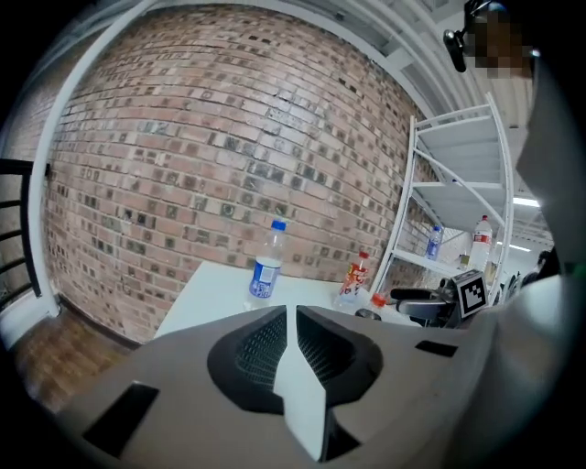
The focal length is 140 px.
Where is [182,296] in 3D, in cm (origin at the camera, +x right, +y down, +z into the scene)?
(-27.0, 15.3, 26.4)

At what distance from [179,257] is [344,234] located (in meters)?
0.731

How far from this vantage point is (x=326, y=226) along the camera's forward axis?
24.13 inches

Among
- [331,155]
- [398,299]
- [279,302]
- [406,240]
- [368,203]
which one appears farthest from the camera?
[406,240]

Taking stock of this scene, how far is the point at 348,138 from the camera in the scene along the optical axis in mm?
566

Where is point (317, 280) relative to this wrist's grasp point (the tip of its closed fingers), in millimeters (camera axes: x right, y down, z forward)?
(107, 179, 541)

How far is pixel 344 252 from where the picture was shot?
2.215ft

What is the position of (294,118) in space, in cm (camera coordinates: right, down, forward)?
(0.2, -47.9, 47.8)

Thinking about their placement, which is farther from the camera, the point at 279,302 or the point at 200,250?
the point at 200,250

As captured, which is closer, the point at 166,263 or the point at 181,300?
the point at 181,300

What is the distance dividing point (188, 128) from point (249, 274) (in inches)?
23.98

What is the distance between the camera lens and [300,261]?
604mm

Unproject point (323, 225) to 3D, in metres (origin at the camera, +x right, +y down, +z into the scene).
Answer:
(0.133, -0.034, 0.607)

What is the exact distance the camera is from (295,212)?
1.822 ft

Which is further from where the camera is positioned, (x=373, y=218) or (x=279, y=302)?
(x=373, y=218)

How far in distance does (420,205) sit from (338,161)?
81.1 cm

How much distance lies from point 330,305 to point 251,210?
1.490ft

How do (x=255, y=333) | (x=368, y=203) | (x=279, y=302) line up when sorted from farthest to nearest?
(x=368, y=203) > (x=279, y=302) > (x=255, y=333)

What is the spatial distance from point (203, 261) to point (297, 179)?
1.596 feet

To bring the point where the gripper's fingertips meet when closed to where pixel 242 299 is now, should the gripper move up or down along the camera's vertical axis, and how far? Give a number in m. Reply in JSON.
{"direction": "down", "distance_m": 0.131}

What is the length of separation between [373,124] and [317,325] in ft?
3.130

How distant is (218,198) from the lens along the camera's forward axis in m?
0.455

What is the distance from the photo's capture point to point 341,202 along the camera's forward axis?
61.4 cm

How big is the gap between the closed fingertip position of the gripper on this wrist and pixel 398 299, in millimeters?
238

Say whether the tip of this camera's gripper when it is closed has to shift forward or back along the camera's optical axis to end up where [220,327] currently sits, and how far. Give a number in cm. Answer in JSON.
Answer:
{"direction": "back", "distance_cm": 4.3}

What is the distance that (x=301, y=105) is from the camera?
47.2cm

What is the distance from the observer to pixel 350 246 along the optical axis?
0.680 metres
